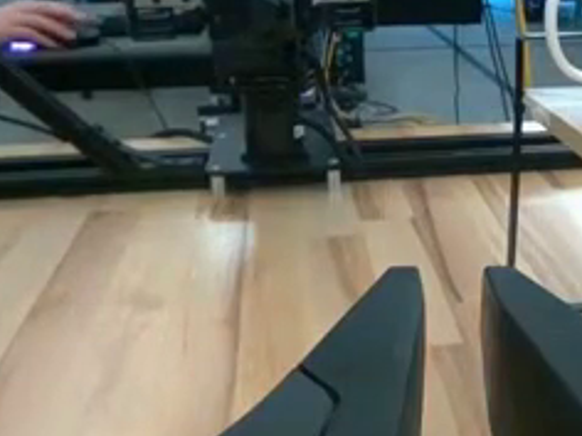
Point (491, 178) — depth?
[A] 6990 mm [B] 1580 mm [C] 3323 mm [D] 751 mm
D
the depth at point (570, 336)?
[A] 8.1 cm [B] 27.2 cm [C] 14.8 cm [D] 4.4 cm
A
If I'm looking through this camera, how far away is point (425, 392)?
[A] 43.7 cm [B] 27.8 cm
A
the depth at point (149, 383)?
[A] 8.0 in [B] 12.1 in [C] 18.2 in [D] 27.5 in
C
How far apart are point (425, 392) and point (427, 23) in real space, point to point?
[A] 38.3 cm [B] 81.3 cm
B
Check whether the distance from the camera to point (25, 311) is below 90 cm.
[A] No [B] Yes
B
